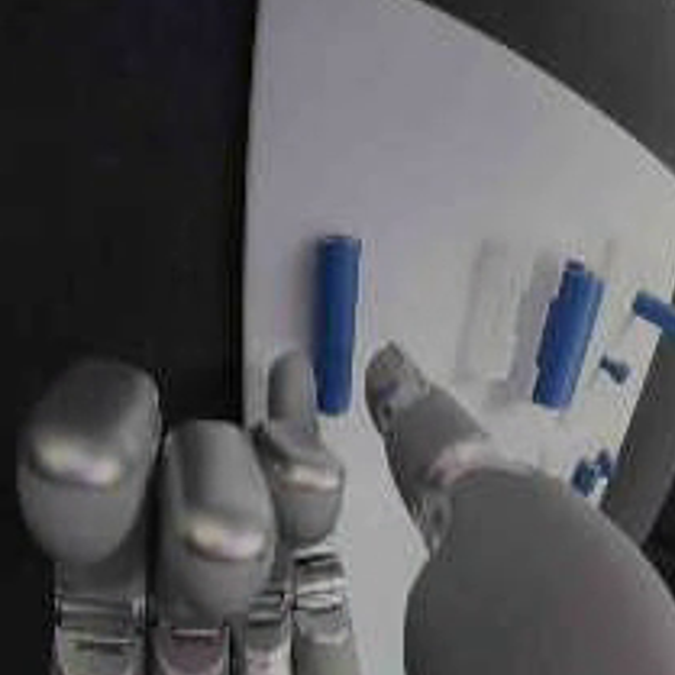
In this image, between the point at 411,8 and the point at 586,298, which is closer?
the point at 411,8

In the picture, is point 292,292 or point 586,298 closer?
point 292,292

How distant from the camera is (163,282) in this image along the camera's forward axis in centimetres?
13.5

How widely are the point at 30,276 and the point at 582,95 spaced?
0.816ft

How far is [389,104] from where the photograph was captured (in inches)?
5.98

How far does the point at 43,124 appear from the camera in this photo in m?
0.105

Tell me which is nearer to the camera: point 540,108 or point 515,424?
point 540,108

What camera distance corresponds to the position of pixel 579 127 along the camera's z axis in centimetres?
20.2

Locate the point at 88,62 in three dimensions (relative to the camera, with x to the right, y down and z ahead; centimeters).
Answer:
(-6.8, -6.5, 10.6)

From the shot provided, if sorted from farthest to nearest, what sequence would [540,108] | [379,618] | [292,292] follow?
[379,618]
[540,108]
[292,292]

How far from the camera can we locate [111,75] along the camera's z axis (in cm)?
11.1

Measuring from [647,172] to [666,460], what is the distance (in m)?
0.473

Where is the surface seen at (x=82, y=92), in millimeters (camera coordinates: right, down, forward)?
(-70, -59, 108)

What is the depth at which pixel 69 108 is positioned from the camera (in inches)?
4.23

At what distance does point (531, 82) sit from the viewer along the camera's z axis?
0.589ft

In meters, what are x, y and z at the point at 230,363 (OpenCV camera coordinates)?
(-0.038, 0.006, 0.154)

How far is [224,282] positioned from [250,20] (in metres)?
0.068

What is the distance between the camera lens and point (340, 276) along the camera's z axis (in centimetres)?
14.5

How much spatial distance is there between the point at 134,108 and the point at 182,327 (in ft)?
0.190

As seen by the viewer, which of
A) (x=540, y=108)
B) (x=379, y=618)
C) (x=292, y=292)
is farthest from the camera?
(x=379, y=618)

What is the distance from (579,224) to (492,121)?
3.38 inches

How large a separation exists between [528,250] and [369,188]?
0.097 meters

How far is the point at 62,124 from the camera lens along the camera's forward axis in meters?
0.108
